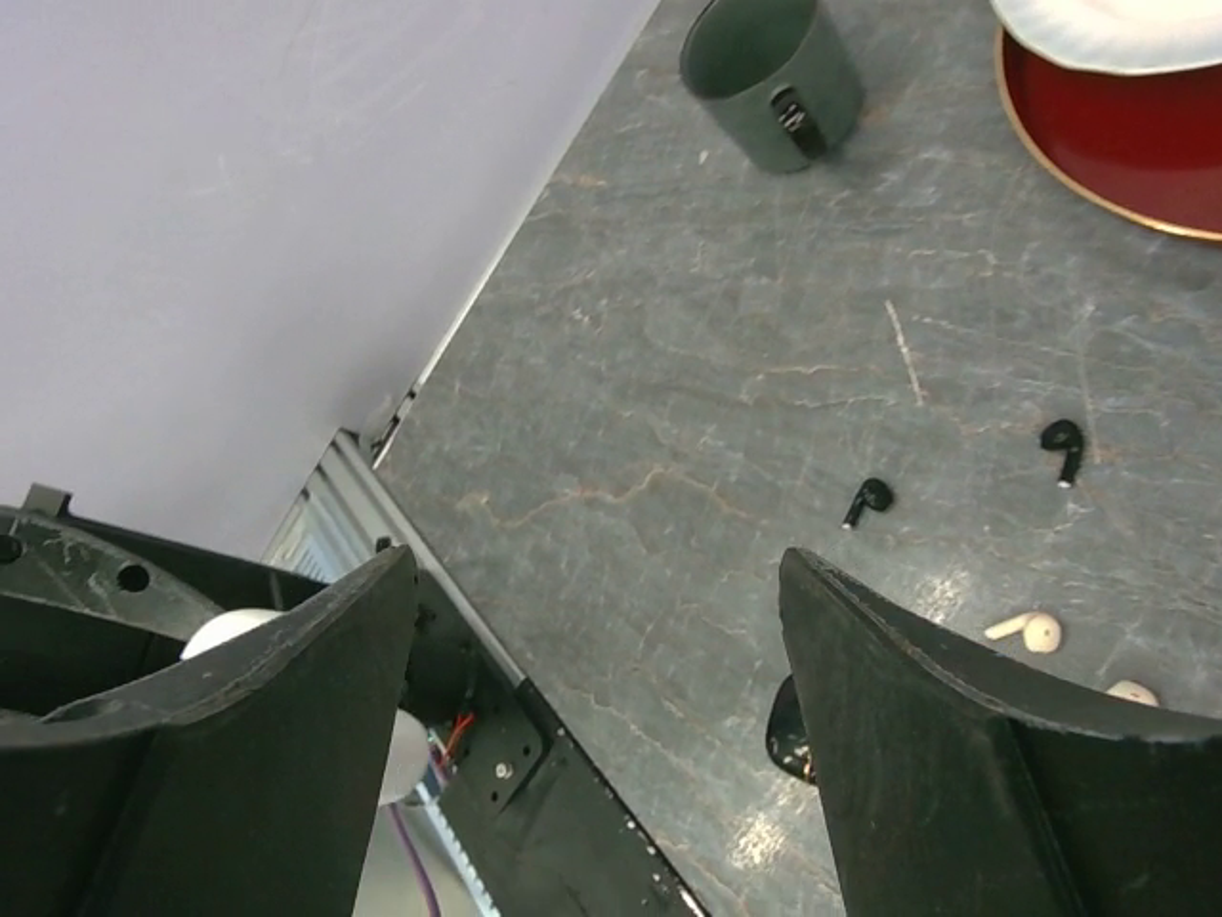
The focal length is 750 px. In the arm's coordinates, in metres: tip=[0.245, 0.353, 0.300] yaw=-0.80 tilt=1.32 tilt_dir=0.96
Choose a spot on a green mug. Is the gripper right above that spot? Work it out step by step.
Green mug: pixel (739, 65)
Where the gripper would land: (947, 678)
Offset right in the image ~ -0.046 m
Offset up in the image ~ 0.381 m
Image right, in the arm's axes = (cos(yaw), sin(yaw)) = (cos(-0.80), sin(-0.80)) = (0.697, -0.717)
Image up, in the arm's axes = (-sin(yaw), cos(yaw)) = (0.717, 0.697)
Move = offset right * image right + offset up * image up = -0.046 * (0.697, -0.717) + 0.381 * (0.717, 0.697) = (0.241, 0.299) m
Goal = tip + move = (0.245, 0.353) + (0.241, 0.299) = (0.486, 0.652) m
Length of the move = sqrt(0.241**2 + 0.299**2) = 0.384 m
Lined up (within 0.02 m)? 0.384 >= 0.02, so no
